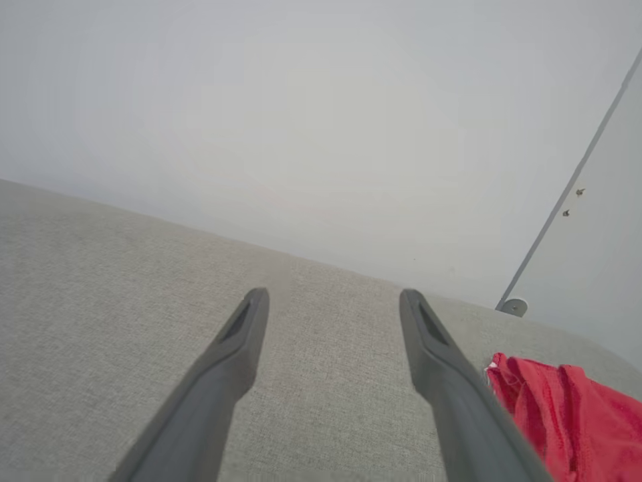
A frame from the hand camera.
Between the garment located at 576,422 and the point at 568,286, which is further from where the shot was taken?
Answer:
The point at 568,286.
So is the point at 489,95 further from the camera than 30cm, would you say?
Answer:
Yes.
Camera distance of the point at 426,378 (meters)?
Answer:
About 0.079m.
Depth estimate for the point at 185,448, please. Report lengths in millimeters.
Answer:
About 62mm.
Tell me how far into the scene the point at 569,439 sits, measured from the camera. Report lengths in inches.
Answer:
About 7.8in.
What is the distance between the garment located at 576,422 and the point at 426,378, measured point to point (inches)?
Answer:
About 8.1in.
